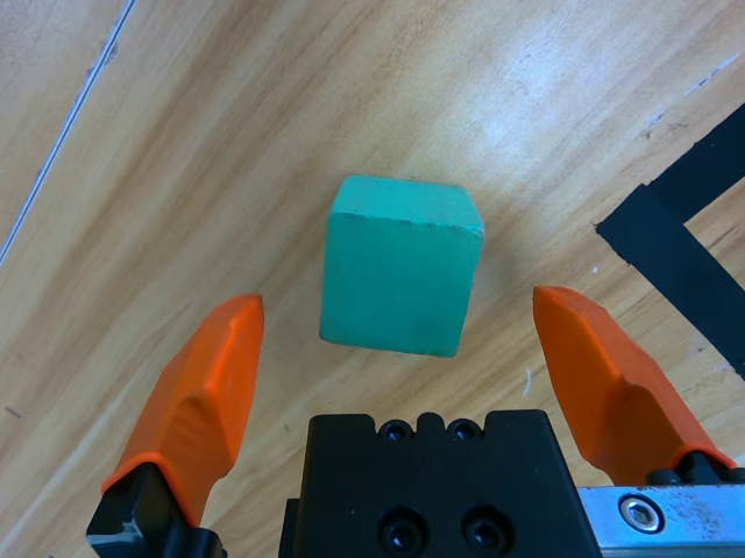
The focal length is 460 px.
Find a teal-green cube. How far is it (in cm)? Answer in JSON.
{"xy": [404, 241], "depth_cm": 11.8}
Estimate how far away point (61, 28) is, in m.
0.138
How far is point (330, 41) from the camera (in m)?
0.135
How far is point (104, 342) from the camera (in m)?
0.190
